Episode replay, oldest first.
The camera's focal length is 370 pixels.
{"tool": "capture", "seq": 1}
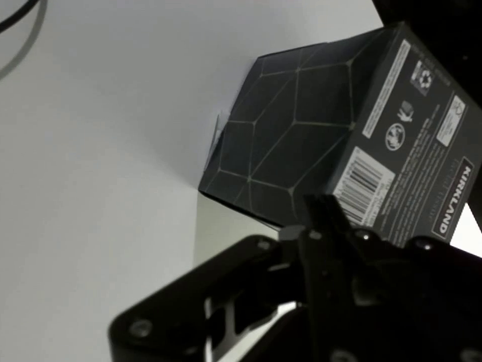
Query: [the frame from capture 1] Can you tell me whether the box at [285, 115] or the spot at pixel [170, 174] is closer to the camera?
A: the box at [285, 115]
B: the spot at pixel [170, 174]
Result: A: the box at [285, 115]
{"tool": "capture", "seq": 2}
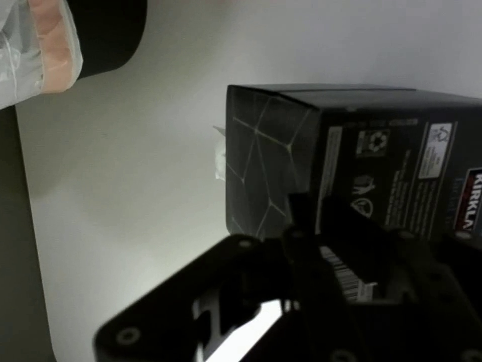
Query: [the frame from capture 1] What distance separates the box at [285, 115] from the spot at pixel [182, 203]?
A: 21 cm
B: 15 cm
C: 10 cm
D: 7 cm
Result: C: 10 cm
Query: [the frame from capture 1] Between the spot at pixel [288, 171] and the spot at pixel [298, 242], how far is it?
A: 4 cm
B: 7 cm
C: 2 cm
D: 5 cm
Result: B: 7 cm
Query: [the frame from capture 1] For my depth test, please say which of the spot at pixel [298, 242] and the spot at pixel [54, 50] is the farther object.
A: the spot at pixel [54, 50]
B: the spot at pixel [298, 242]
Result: A: the spot at pixel [54, 50]
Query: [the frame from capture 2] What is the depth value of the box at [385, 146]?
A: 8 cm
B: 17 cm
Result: B: 17 cm
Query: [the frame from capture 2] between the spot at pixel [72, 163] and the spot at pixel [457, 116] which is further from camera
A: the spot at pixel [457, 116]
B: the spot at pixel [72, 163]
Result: B: the spot at pixel [72, 163]
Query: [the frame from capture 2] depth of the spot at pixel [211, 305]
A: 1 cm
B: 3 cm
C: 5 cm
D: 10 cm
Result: D: 10 cm
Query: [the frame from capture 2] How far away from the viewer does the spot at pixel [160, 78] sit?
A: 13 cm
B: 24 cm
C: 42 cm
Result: C: 42 cm
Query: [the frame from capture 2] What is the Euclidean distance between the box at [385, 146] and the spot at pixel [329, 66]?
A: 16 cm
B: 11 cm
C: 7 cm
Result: A: 16 cm
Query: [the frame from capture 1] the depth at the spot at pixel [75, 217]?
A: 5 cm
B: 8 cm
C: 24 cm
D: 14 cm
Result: C: 24 cm
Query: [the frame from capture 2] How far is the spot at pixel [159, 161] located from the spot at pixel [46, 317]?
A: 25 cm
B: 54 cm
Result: B: 54 cm
